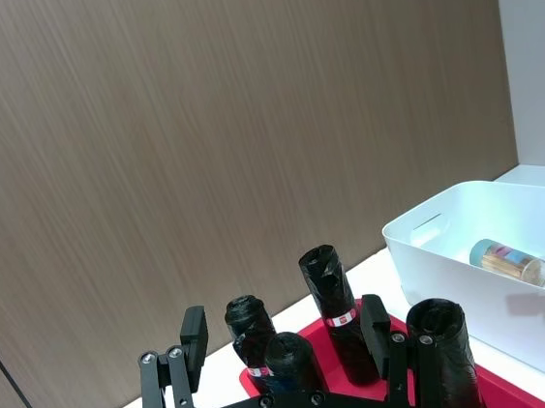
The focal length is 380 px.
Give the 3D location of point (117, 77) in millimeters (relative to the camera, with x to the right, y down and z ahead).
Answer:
(-194, -158, 467)

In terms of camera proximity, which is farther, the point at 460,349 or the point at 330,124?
the point at 330,124

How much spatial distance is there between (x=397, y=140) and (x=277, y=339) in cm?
49.8

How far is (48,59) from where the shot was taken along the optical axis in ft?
1.42

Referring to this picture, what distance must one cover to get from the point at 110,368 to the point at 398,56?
66.8cm

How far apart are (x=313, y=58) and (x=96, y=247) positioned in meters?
0.42

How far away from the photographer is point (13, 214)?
1.443 ft

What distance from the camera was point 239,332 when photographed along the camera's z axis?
14.46 inches

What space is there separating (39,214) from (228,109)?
0.907 ft

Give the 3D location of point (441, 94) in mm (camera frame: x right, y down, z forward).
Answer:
(323, -210, 720)

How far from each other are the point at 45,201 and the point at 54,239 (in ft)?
0.16

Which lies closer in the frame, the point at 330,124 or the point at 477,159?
the point at 330,124

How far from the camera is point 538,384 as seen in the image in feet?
1.27

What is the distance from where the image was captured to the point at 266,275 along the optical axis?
1.996ft

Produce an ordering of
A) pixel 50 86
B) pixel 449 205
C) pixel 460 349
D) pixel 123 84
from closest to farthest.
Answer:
pixel 460 349, pixel 50 86, pixel 123 84, pixel 449 205

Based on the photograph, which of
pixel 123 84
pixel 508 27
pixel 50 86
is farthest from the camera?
pixel 508 27

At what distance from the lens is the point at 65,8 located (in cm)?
43.1

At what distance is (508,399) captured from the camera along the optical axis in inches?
12.36

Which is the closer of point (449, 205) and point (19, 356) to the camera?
point (19, 356)

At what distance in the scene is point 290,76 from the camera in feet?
1.88

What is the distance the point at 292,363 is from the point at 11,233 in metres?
0.37

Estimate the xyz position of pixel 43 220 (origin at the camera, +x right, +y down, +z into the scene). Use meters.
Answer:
(-0.277, 0.020, 0.455)

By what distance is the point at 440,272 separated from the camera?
445 millimetres
